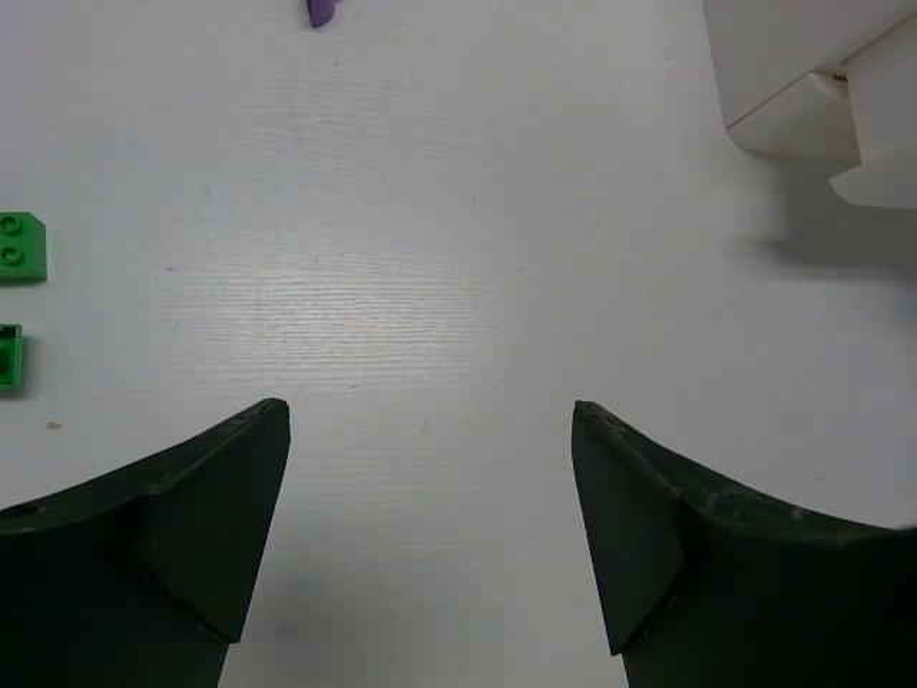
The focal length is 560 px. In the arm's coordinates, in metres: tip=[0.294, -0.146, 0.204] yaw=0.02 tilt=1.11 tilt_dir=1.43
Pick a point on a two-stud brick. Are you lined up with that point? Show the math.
Two-stud brick: at (22, 248)
Going straight down, the gripper lands at: (343, 441)
Offset right in the picture ≈ -0.169 m
Offset up in the picture ≈ 0.094 m
Picture right, in the arm's axes = (cos(yaw), sin(yaw)) = (cos(0.02), sin(0.02)) = (1.000, 0.020)
Picture up, in the arm's axes = (-sin(yaw), cos(yaw)) = (-0.020, 1.000)
Move = offset right × picture right + offset up × picture up = -0.169 × (1.000, 0.020) + 0.094 × (-0.020, 1.000) = (-0.171, 0.091) m
Target = tip + move = (0.294, -0.146) + (-0.171, 0.091) = (0.123, -0.055) m
Distance to move = √((-0.171)² + 0.091²) = 0.194 m
Lined up (within 0.02 m)? 0.194 ≥ 0.02, so no
